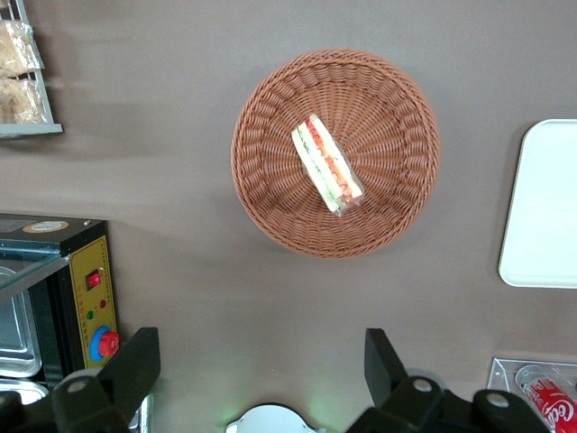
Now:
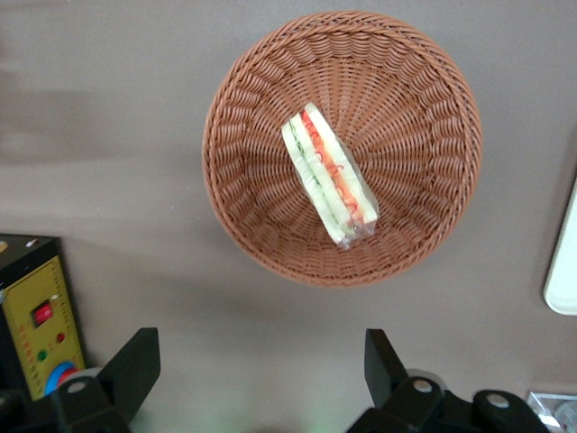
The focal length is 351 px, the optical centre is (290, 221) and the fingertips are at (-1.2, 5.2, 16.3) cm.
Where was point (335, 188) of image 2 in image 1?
[332, 174]
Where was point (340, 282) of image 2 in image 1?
[335, 254]
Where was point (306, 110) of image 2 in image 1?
[310, 119]
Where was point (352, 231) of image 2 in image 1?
[344, 203]
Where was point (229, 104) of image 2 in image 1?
[253, 113]
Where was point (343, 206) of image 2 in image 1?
[338, 186]
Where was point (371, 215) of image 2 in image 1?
[358, 192]
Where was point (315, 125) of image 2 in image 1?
[316, 130]
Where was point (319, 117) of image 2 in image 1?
[320, 124]
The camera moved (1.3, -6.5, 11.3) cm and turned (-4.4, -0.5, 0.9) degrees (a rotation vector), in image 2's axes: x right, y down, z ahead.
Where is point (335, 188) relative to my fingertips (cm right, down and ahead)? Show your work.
Same point in image 1: (332, 174)
Lens distortion: small
With the camera's turn undone = (332, 174) rotated by (4.4, 0.5, -0.9) degrees = (335, 145)
Shift in y = 145 - 188 = -43 px
Pixels from centre = 145 - 221 = -76 px
Depth = (focal length * move down - pixels from centre * move ahead) / shift = (351 * (-6.5) - (-76) * 11.3) / (-43) = (-2281.5 - (-858.8)) / (-43) = -1422.7 / (-43) = 33.1 cm
Right of the camera = (x - centre x) * depth / focal length = (335 - 290) * 33.1 / 351 = 4.2 cm
Down from the camera = (y - centre y) * depth / focal length = (188 - 221) * 33.1 / 351 = -3.1 cm
Offset = (right, down, depth) - fingertips = (4.2, -3.1, 33.1) - (-1.2, 5.2, 16.3) = (5.4, -8.3, 16.8) cm
Between the fingers? no
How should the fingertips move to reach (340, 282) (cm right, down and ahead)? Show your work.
Same point in image 1: (335, 254)
Lens distortion: small
With the camera's turn undone = (335, 254) rotated by (4.4, 0.5, -0.9) degrees = (338, 226)
Shift in y = 226 - 282 = -56 px
Pixels from centre = 226 - 221 = 5 px
Depth = (focal length * move down - pixels from centre * move ahead) / shift = (351 * (-6.5) - 5 * 11.3) / (-56) = (-2281.5 - 56.5) / (-56) = -2338 / (-56) = 41.8 cm
Right of the camera = (x - centre x) * depth / focal length = (340 - 290) * 41.8 / 351 = 6.0 cm
Down from the camera = (y - centre y) * depth / focal length = (282 - 221) * 41.8 / 351 = 7.3 cm
Offset = (right, down, depth) - fingertips = (6.0, 7.3, 41.8) - (-1.2, 5.2, 16.3) = (7.2, 2.1, 25.5) cm
Between the fingers? no
